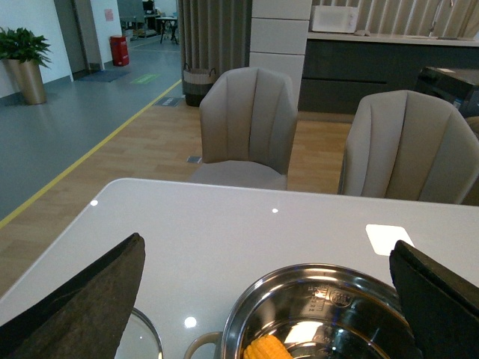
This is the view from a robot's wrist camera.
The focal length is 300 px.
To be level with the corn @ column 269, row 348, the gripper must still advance 11.8 cm.
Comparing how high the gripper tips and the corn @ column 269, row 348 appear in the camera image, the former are higher.
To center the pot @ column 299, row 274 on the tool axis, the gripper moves 6.6 cm right and 21.1 cm down.
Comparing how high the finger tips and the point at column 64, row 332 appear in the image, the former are higher.
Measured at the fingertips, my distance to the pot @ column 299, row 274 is 28.8 cm.
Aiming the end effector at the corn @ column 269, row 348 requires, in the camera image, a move down.
